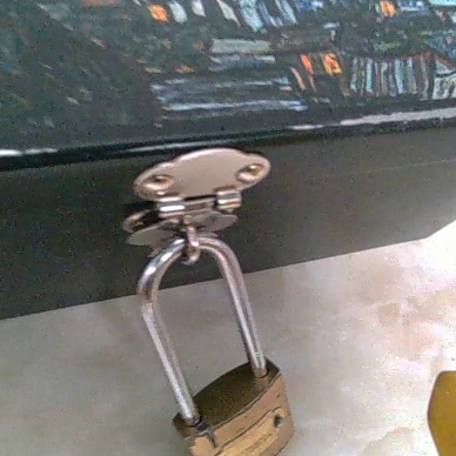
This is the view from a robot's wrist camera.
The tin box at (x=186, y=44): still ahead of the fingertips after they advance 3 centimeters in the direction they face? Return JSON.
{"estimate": false}
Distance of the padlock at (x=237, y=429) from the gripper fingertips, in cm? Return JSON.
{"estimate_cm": 2.6}
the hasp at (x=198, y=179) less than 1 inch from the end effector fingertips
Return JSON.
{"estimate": false}
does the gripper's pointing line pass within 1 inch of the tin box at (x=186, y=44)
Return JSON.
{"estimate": false}
